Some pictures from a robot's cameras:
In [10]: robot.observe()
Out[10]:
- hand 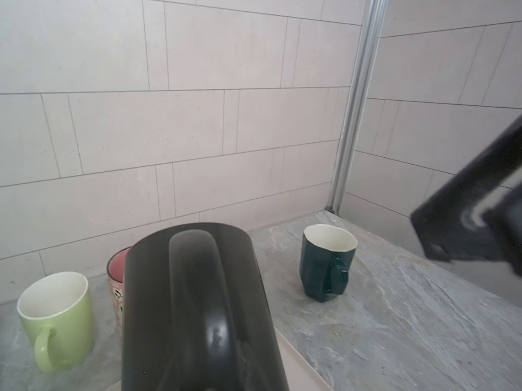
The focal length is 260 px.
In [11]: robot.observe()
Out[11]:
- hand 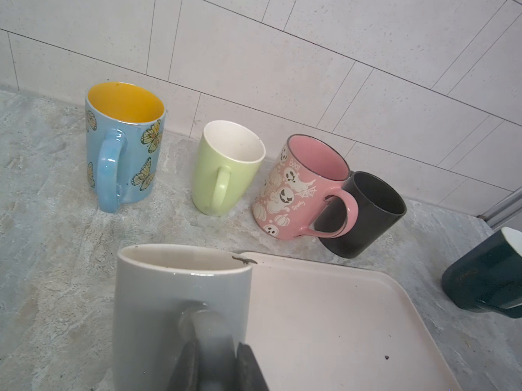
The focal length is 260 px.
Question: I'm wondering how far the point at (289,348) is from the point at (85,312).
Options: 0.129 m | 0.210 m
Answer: 0.210 m

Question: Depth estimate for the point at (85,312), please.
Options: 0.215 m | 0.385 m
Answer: 0.215 m

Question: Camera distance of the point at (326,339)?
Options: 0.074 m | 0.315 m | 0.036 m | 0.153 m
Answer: 0.315 m

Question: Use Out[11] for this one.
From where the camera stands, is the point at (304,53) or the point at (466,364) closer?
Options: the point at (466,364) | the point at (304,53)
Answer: the point at (466,364)

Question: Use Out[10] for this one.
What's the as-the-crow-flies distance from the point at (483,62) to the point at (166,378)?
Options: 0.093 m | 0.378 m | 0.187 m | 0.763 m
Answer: 0.763 m

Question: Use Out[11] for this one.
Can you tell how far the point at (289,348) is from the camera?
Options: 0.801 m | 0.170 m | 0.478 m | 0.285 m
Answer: 0.285 m

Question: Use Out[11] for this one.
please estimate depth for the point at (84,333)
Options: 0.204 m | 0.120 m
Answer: 0.204 m

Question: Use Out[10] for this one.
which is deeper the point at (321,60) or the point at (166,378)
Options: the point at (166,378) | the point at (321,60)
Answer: the point at (321,60)

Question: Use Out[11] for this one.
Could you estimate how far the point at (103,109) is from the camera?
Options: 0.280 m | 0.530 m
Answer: 0.280 m

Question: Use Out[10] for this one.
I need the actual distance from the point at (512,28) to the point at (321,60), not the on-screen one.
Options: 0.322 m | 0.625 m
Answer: 0.322 m

